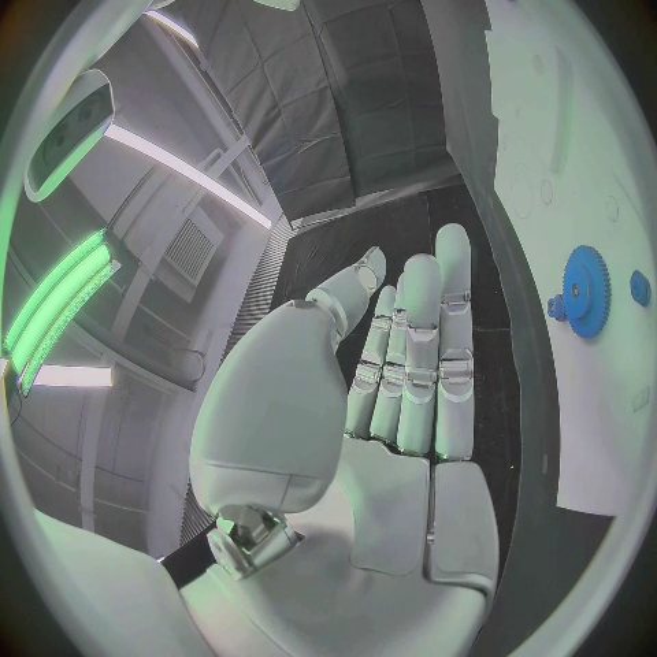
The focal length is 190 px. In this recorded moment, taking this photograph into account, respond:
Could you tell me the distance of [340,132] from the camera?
0.894 metres

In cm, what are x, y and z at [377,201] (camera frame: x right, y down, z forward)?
(31.0, -71.2, 115.6)

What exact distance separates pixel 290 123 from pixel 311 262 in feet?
2.543

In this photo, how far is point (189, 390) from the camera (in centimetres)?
123.3

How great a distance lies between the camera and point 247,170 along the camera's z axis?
202.0cm

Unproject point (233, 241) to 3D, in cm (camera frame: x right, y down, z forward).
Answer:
(-118.8, -85.4, 196.6)

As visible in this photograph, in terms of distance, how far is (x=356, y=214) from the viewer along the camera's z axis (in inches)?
47.61

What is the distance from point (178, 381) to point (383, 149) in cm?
209.4

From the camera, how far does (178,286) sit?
1.417 meters

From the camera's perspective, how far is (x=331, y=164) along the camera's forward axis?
1.085 m

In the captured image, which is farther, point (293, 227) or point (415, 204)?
point (293, 227)

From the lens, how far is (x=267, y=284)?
138.2 centimetres

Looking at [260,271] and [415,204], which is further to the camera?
[260,271]

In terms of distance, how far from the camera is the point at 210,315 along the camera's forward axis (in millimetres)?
1558

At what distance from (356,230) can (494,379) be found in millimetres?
998

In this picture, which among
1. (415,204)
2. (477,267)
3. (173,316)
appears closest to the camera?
(477,267)

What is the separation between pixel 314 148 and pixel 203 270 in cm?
145.6
